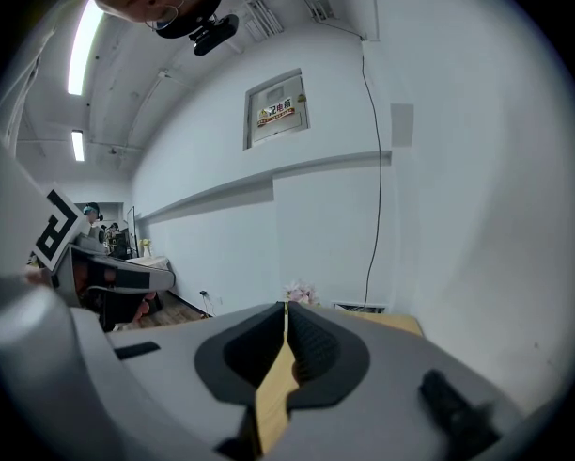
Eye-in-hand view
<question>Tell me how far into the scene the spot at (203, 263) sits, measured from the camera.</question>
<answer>139.3 cm</answer>
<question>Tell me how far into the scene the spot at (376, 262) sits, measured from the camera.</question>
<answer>63.9 cm</answer>
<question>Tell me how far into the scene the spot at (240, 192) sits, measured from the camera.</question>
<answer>108.9 cm</answer>
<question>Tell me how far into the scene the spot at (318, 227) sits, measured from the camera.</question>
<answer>74.9 cm</answer>
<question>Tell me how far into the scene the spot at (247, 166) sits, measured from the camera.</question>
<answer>85.5 cm</answer>
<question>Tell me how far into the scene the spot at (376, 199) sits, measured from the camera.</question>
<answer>61.8 cm</answer>
